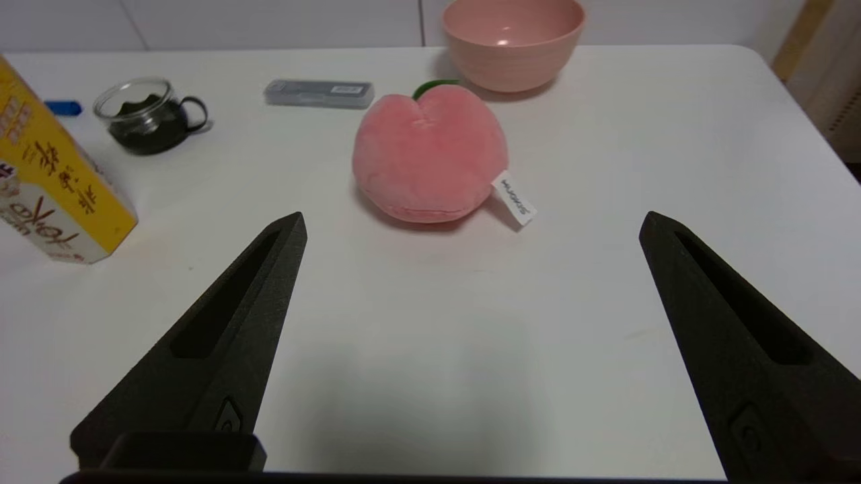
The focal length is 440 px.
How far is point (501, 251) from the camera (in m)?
0.342
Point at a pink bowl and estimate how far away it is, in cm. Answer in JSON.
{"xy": [500, 61], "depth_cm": 42.4}
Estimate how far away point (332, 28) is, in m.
0.573
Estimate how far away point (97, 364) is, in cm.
30.0
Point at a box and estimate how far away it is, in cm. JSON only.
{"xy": [64, 207], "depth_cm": 32.1}
